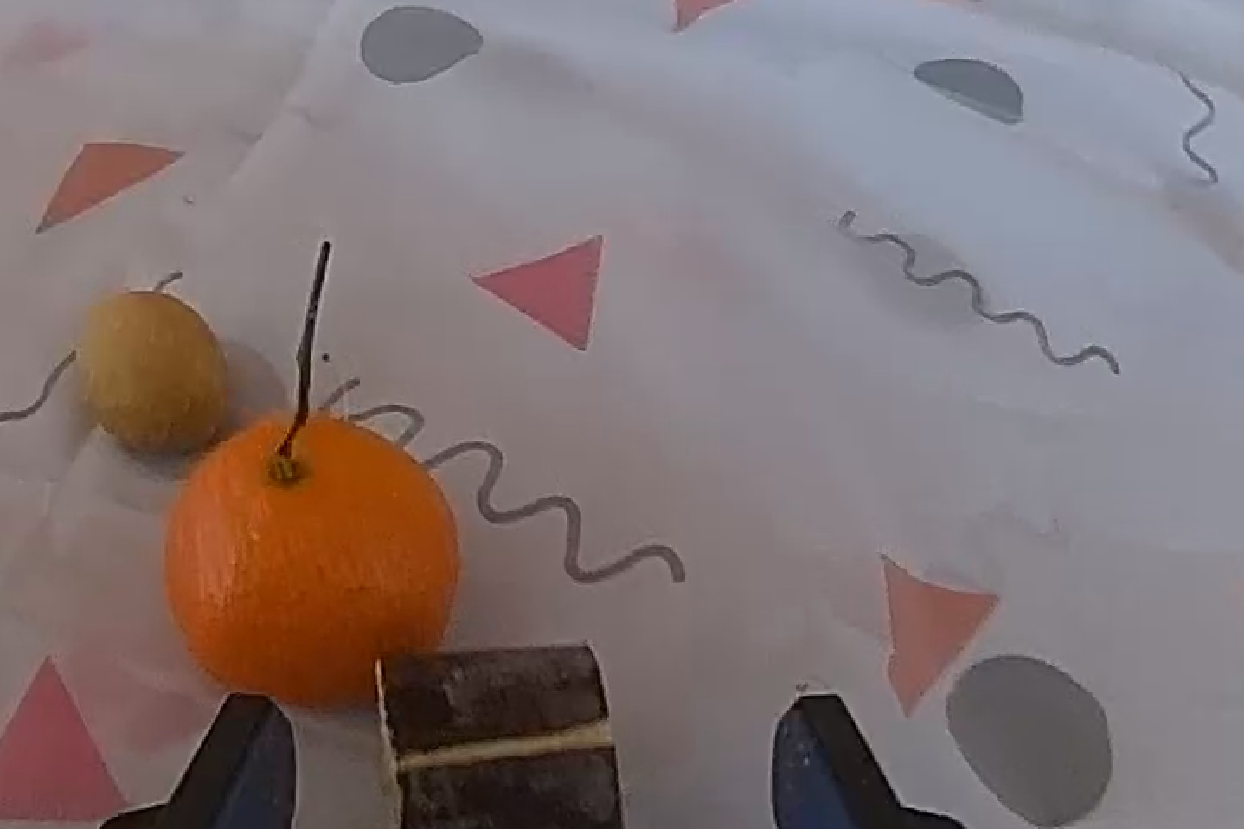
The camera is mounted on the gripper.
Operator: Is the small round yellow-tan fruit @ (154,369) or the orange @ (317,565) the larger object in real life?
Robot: The orange.
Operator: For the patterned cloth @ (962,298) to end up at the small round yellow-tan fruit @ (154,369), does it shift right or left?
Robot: Left.
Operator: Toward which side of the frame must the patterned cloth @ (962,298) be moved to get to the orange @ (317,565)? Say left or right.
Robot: Left.
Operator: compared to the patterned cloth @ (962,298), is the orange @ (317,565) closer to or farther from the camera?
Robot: Closer.
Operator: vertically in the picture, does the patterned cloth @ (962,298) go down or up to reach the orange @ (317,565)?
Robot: Down.
